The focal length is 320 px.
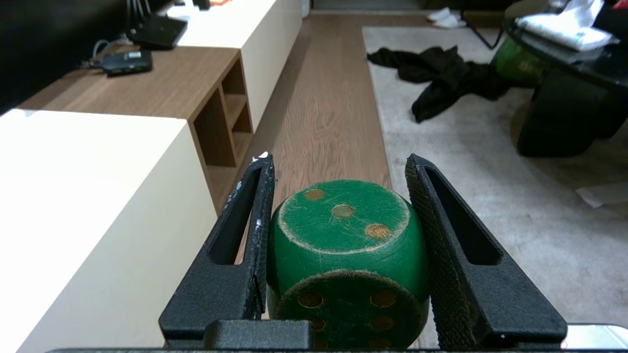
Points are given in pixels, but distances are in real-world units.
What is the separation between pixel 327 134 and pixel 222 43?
545mm

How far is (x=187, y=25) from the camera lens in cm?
97.4

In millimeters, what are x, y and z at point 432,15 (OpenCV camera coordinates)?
(883, -1223, 2359)

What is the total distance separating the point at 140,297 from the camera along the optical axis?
0.51 metres

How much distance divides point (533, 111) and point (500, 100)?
0.46 meters

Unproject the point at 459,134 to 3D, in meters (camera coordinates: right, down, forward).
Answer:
(0.587, -0.187, 1.280)

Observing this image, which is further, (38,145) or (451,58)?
(451,58)

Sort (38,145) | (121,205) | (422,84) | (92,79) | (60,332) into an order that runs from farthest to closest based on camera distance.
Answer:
(422,84) > (92,79) > (38,145) > (121,205) > (60,332)

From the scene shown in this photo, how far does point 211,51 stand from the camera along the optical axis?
0.85 m

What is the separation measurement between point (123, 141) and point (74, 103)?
0.23 meters

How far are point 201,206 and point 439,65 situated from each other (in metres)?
1.36

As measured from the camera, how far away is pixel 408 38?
2058mm

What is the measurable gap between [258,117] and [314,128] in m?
0.29

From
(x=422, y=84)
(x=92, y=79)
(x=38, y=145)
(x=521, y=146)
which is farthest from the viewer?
(x=422, y=84)

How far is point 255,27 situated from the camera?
1008 mm

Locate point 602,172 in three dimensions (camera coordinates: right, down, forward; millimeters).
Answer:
(998, -29, 1095)

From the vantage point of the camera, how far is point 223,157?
36.42 inches

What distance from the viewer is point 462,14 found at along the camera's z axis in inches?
93.72

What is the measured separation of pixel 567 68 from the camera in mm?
778

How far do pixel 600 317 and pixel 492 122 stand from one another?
82.2cm

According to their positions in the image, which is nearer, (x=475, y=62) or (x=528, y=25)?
(x=528, y=25)

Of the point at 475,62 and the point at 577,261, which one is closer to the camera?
the point at 577,261

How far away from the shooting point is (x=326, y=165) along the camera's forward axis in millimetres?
1159
